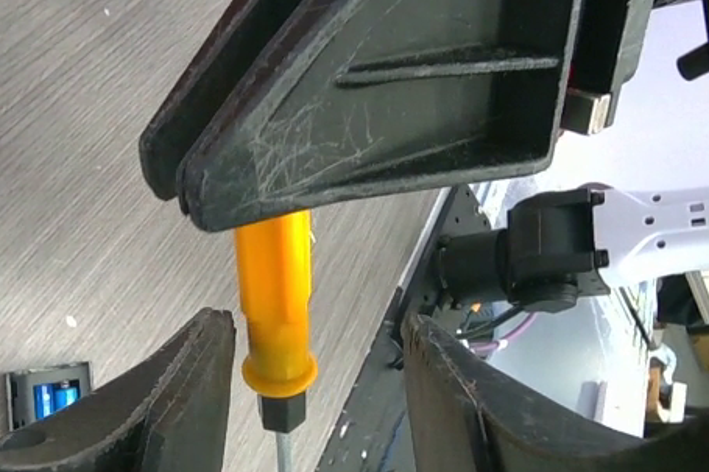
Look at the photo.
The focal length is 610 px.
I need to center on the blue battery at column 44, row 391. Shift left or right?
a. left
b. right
a. left
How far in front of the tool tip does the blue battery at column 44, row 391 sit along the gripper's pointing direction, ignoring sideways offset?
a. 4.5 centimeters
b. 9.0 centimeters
a. 4.5 centimeters
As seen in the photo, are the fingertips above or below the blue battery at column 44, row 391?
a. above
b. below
a. above
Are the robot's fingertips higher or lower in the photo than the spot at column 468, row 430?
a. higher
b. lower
a. higher
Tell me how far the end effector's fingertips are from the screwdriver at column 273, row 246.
2.7 centimeters
